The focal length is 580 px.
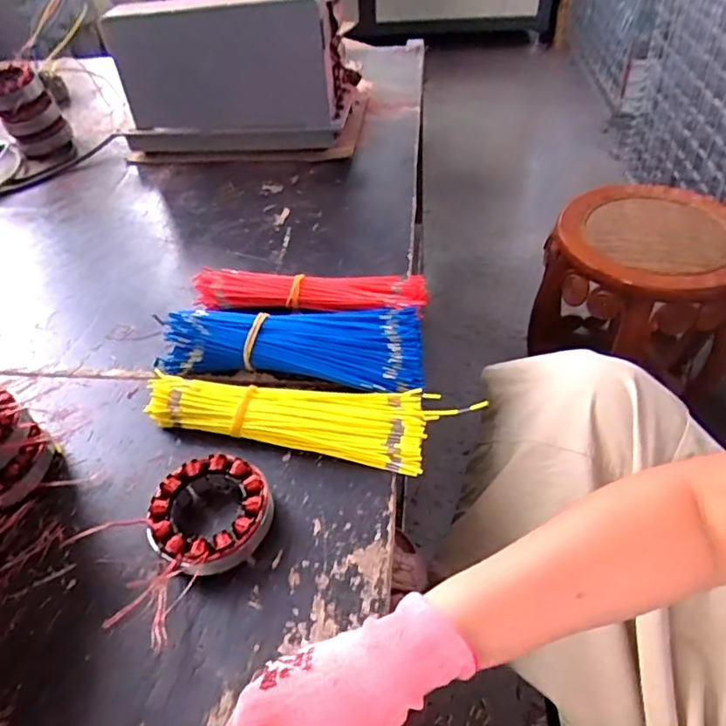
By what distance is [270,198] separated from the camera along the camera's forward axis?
30.86 inches

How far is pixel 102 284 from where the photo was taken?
2.248ft

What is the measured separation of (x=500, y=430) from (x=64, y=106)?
1.026 meters

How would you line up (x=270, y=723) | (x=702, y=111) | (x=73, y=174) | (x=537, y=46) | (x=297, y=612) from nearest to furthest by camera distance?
(x=270, y=723), (x=297, y=612), (x=73, y=174), (x=702, y=111), (x=537, y=46)

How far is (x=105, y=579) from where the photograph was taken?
0.425 meters

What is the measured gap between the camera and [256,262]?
2.264 feet

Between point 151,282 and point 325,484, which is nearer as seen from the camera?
point 325,484

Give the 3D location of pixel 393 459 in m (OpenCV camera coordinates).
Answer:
(0.025, 0.077, 0.462)

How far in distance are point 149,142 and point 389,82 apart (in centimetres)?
43.9

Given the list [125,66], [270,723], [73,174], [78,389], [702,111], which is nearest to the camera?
[270,723]

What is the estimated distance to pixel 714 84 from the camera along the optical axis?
1.088 meters

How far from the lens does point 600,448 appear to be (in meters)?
0.489

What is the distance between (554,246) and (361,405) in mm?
668

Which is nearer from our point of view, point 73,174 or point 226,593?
point 226,593

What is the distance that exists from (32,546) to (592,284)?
818 millimetres

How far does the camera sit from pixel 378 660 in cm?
28.2

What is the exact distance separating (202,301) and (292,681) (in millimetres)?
411

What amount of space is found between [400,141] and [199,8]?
1.045 feet

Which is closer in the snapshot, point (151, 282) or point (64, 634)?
point (64, 634)

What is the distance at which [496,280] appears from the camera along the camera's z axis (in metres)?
1.572

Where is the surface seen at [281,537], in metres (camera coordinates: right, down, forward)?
(-0.061, 0.130, 0.433)

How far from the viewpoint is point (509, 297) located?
62.29 inches

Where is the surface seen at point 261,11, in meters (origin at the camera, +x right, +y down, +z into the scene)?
(-0.128, -0.443, 0.734)
